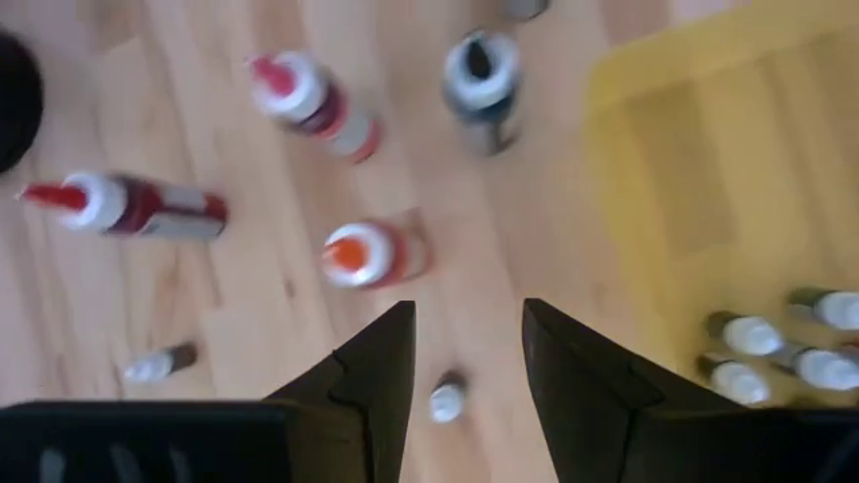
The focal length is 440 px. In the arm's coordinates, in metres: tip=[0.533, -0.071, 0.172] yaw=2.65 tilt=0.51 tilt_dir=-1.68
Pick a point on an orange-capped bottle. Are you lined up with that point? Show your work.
Orange-capped bottle: at (369, 255)
Going straight down, the gripper lands at: (505, 308)
Offset right in the picture ≈ -0.053 m
Offset up in the picture ≈ 0.024 m
Picture right, in the arm's axes = (cos(yaw), sin(yaw)) = (cos(2.65), sin(2.65)) = (-0.882, 0.472)
Picture up, in the arm's axes = (-sin(yaw), cos(yaw)) = (-0.472, -0.882)
Move = offset right × picture right + offset up × picture up = -0.053 × (-0.882, 0.472) + 0.024 × (-0.472, -0.882) = (0.035, -0.046) m
Target = tip + move = (0.533, -0.071) + (0.035, -0.046) = (0.568, -0.117) m
Length of the move = √(0.035² + (-0.046)²) = 0.058 m
Lined up (within 0.02 m)? 0.058 ≥ 0.02, so no
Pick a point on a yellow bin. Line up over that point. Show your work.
Yellow bin: at (698, 160)
Going straight down, the gripper lands at: (505, 308)
Offset right in the picture ≈ 0.115 m
Offset up in the picture ≈ 0.086 m
Picture right, in the arm's axes = (cos(yaw), sin(yaw)) = (cos(2.65), sin(2.65)) = (-0.882, 0.472)
Picture up, in the arm's axes = (-sin(yaw), cos(yaw)) = (-0.472, -0.882)
Move = offset right × picture right + offset up × picture up = 0.115 × (-0.882, 0.472) + 0.086 × (-0.472, -0.882) = (-0.142, -0.022) m
Target = tip + move = (0.533, -0.071) + (-0.142, -0.022) = (0.391, -0.093) m
Length of the move = √((-0.142)² + (-0.022)²) = 0.144 m
Lined up before the move (within 0.02 m)? 0.144 ≥ 0.02, so no
